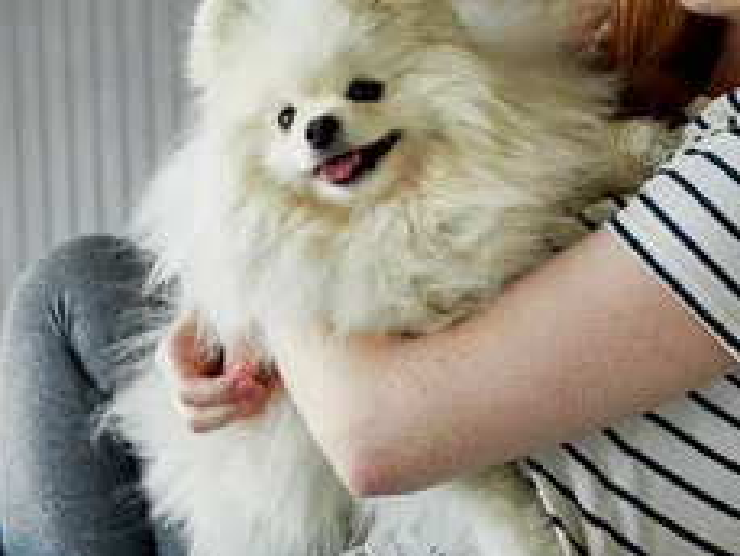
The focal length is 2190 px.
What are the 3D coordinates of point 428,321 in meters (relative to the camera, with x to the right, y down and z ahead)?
(0.04, 0.03, 1.37)

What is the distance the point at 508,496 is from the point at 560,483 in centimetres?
3

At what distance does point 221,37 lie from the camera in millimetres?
1432

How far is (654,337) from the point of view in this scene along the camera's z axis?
126 centimetres

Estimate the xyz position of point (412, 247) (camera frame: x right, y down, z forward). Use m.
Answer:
(0.03, -0.02, 1.36)

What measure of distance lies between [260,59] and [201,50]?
6cm

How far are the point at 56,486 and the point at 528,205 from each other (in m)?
0.46

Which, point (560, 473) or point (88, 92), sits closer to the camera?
point (560, 473)

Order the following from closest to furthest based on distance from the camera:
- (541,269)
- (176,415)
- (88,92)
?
(541,269), (176,415), (88,92)

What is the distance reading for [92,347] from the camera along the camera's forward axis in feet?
5.36

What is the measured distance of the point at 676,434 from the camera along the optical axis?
4.39 feet

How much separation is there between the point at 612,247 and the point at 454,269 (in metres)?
0.13

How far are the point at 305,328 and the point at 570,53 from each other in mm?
293

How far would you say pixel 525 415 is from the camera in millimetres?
1290

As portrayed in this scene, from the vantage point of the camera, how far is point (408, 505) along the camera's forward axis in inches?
56.5

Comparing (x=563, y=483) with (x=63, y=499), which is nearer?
(x=563, y=483)

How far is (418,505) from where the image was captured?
1.43m

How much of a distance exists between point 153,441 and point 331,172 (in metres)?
0.30

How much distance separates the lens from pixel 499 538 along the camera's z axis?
136cm

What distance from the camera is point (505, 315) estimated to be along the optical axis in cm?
130

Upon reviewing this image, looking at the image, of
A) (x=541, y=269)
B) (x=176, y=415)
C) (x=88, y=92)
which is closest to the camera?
(x=541, y=269)

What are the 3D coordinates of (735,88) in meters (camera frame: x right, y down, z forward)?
(0.23, -0.12, 1.39)

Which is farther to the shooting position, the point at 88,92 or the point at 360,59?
the point at 88,92
